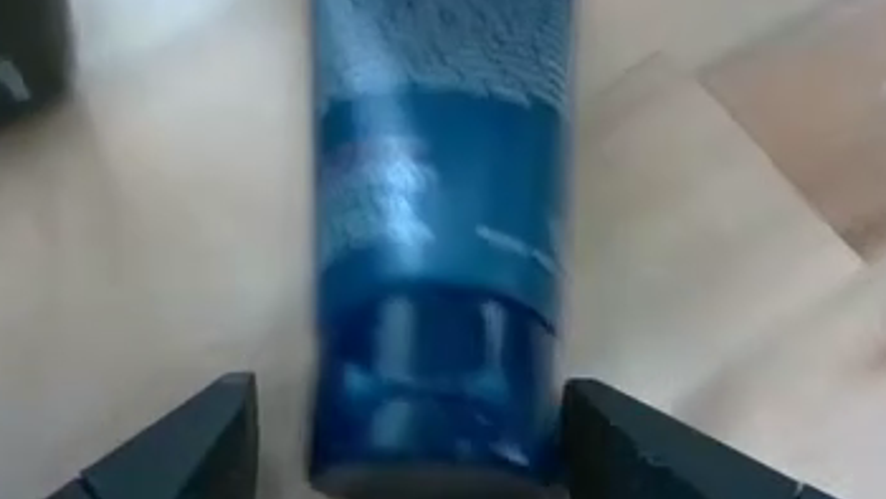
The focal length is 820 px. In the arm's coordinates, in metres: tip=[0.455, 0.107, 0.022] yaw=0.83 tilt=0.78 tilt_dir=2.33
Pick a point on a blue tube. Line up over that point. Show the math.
Blue tube: pixel (434, 196)
Going straight down, the gripper lands at: (408, 424)
Error right in the picture ≈ 0.000 m
Error up in the picture ≈ 0.021 m
Picture right, in the arm's axes = (cos(yaw), sin(yaw)) = (cos(0.83), sin(0.83)) = (0.675, 0.738)
Picture up, in the arm's axes = (-sin(yaw), cos(yaw)) = (-0.738, 0.675)
Move = error right × picture right + error up × picture up = 0.000 × (0.675, 0.738) + 0.021 × (-0.738, 0.675) = (-0.015, 0.014) m
Target = tip + move = (0.455, 0.107) + (-0.015, 0.014) = (0.440, 0.121) m
Length of the move = √((-0.015)² + 0.014²) = 0.021 m
Lined up to begin with (within 0.02 m)? 0.021 ≥ 0.02, so no
